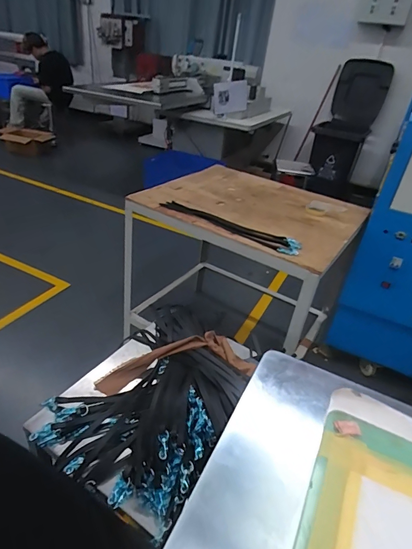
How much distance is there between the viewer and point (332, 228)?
4.433 feet

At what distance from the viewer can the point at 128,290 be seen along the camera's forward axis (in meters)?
1.69

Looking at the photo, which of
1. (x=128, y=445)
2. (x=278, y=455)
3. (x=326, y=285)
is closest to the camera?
(x=278, y=455)

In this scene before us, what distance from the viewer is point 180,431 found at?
69.8 centimetres

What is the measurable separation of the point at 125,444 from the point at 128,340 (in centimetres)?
29.4

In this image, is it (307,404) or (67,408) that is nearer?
(307,404)

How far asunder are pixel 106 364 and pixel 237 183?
1.05 meters

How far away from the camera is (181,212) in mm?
1309

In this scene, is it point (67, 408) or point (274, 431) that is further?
point (67, 408)

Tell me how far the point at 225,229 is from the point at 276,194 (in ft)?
1.38

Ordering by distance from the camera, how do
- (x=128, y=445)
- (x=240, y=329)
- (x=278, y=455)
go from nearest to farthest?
(x=278, y=455) < (x=128, y=445) < (x=240, y=329)

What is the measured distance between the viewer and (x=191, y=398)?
0.74m

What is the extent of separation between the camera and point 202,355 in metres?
0.84

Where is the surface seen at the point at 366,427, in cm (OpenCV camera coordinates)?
(21.3, 20.4, 49.5)

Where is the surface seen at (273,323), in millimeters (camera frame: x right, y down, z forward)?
(376, 274, 2061)

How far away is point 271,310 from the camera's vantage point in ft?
6.80

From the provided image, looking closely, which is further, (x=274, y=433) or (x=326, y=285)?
(x=326, y=285)

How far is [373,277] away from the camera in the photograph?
145.9 cm

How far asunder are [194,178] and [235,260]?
0.73m

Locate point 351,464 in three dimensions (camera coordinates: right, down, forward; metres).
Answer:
(0.176, 0.230, 0.449)

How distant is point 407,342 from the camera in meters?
1.55

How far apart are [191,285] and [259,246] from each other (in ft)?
3.24

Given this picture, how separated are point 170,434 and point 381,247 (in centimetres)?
109.2
